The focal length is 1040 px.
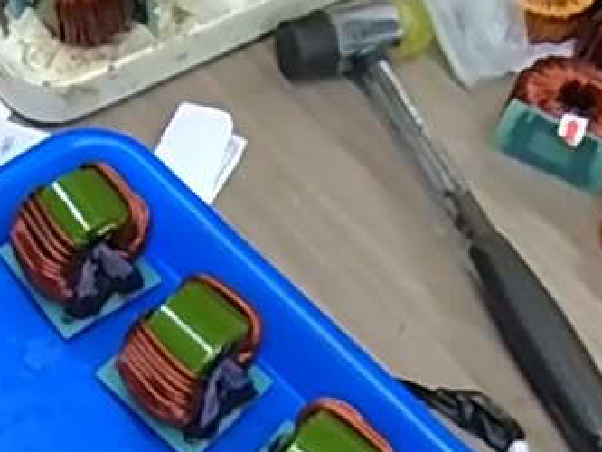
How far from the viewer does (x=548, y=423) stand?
0.401 meters

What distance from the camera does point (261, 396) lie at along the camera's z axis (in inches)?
14.80

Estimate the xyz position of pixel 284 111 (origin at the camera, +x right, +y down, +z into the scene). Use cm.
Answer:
(-0.9, -5.2, 47.2)

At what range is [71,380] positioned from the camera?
369 millimetres

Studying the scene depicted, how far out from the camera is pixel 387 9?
0.479 meters

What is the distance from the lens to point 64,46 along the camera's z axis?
43.2 cm

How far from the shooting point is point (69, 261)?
356 millimetres

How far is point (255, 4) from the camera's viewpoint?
47.4 cm

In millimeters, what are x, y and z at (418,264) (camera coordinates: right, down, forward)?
(46, 16, 438)

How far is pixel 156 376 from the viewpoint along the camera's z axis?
0.341 meters

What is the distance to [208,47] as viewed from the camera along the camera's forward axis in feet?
1.540

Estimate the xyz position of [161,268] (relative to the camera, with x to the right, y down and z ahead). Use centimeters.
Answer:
(-5.3, 1.6, 38.9)
